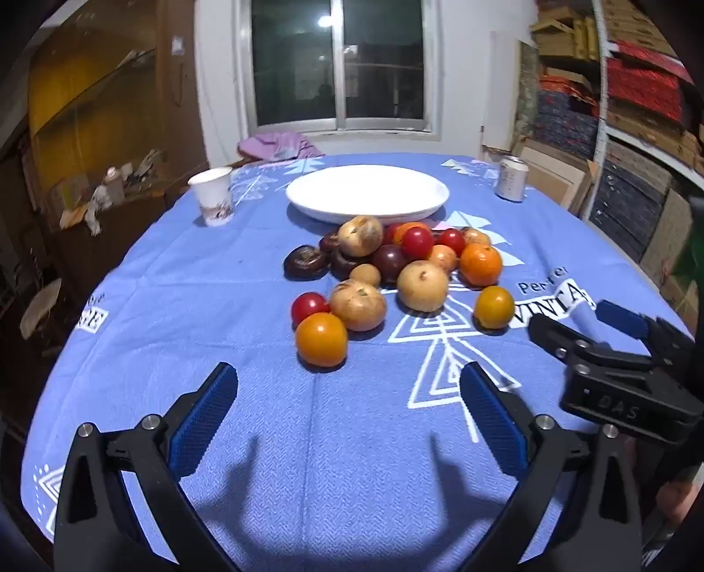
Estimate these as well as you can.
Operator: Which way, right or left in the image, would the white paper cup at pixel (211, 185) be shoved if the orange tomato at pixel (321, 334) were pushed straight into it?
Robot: left
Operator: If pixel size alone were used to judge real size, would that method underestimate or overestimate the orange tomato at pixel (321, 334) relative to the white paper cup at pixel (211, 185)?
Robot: overestimate
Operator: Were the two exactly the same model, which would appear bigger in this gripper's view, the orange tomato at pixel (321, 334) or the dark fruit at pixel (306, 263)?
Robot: the orange tomato
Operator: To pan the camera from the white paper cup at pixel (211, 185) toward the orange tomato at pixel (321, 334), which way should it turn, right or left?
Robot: right
